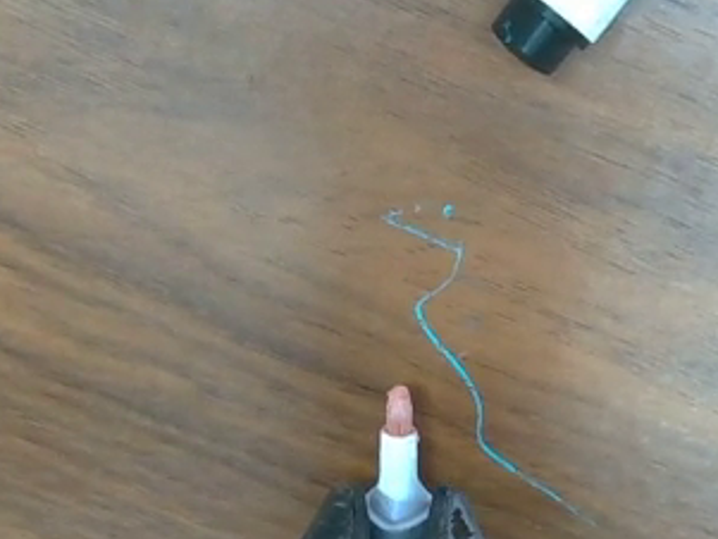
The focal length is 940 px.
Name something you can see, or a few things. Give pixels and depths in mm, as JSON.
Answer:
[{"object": "teal scribble", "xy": [447, 354], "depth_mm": 142}]

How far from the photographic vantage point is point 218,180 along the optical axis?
140 mm

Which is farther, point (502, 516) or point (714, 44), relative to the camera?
point (502, 516)

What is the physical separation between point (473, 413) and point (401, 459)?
1.3 cm

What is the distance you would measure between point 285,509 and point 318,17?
3.00 inches

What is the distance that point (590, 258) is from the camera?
135mm

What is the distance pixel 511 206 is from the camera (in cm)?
13.5

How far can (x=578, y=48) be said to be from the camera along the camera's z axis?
0.411ft

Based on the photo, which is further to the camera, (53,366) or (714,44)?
(53,366)

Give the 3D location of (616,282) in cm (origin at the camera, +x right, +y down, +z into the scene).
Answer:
(3.7, 0.2, 13.6)

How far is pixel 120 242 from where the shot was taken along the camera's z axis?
144 millimetres

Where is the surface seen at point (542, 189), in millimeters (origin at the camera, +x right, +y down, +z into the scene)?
(26, -11, 134)

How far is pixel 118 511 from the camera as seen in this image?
0.516ft

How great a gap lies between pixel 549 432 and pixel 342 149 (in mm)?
53

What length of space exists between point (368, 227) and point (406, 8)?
0.030 meters

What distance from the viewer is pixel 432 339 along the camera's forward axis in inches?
5.58

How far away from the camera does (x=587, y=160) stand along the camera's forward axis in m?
0.132
